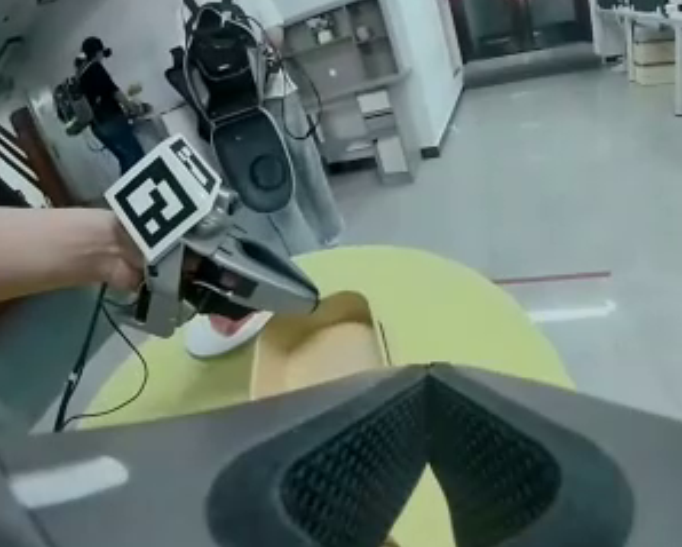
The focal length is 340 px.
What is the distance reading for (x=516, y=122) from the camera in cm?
239.4

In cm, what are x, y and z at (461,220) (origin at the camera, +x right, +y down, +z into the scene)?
(61.3, -26.1, 169.5)

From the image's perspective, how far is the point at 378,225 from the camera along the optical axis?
1.962 m

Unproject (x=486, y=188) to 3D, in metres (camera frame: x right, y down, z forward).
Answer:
(0.831, -0.476, 1.830)

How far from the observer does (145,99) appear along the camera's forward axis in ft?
10.015

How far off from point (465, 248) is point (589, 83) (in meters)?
2.822

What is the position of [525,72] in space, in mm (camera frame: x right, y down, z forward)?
(2173, -2431, 3311)

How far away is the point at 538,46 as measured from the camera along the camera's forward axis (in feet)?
10.498

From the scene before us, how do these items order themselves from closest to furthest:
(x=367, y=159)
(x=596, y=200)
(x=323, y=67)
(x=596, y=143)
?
(x=596, y=200)
(x=596, y=143)
(x=323, y=67)
(x=367, y=159)

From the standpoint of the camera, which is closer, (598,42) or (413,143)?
(413,143)

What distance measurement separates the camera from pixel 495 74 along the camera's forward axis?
3.497 m

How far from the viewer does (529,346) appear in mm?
296

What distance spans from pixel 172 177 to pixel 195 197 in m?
0.025

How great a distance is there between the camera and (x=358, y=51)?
2.026 m

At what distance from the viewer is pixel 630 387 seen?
76.2cm

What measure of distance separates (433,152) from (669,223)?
1705 millimetres

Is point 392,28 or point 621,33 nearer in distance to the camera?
point 392,28

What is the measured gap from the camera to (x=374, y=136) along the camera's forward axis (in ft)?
6.937

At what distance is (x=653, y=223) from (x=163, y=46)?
3.759 meters

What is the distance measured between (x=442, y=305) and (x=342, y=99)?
6.888 feet

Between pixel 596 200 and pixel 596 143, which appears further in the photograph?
pixel 596 143

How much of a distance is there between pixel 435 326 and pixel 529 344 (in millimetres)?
103

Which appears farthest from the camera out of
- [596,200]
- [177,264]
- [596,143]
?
[596,143]
